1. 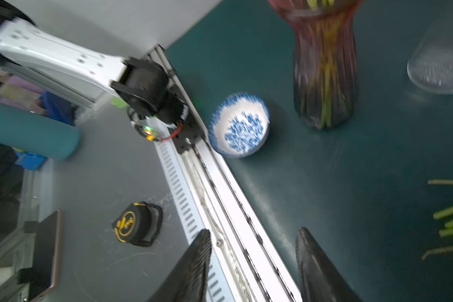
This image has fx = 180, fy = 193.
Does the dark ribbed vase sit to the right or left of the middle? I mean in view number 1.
right

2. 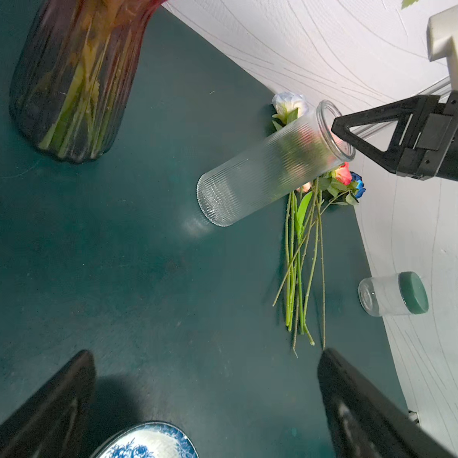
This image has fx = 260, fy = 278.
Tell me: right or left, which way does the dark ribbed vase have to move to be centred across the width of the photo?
right

